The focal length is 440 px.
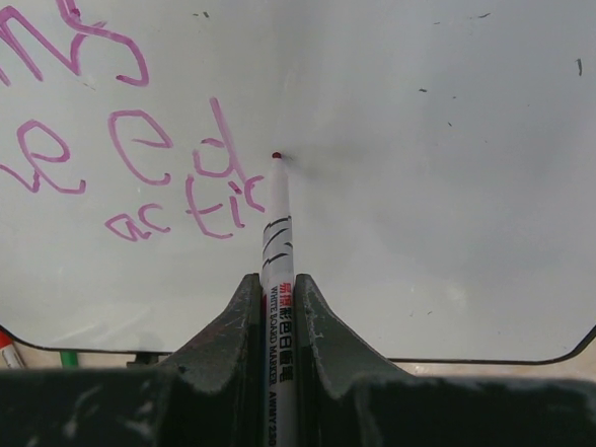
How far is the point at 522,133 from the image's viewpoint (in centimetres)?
15.7

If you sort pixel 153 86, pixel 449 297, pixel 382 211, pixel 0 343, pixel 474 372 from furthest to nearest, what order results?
1. pixel 0 343
2. pixel 474 372
3. pixel 449 297
4. pixel 382 211
5. pixel 153 86

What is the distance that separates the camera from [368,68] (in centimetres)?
14.1

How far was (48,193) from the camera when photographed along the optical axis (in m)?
0.20

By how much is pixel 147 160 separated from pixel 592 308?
25.1cm

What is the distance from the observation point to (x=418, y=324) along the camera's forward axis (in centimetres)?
27.8

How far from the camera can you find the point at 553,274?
0.735 feet

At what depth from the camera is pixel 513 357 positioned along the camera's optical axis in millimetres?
305

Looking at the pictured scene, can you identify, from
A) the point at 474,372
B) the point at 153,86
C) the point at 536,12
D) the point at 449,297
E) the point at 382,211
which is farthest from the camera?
the point at 474,372

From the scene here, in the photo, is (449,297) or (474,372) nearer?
(449,297)

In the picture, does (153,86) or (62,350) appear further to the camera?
(62,350)

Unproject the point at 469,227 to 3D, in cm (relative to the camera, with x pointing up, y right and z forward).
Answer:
(-0.2, 7.8, 20.0)

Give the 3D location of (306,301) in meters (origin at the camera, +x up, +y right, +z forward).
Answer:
(-0.019, 0.002, 0.109)

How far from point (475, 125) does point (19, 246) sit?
0.781ft

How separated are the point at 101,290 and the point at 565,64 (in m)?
0.26

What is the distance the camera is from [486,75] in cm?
14.0

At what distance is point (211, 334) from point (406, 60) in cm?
10.3

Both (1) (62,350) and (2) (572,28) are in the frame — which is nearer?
(2) (572,28)

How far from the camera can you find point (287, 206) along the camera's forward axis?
153 millimetres

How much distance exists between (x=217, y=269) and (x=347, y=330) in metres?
0.16

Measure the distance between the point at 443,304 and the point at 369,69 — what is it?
16.3 centimetres

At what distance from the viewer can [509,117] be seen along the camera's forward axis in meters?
0.15

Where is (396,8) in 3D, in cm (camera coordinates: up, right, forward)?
(6.2, 2.8, 12.5)
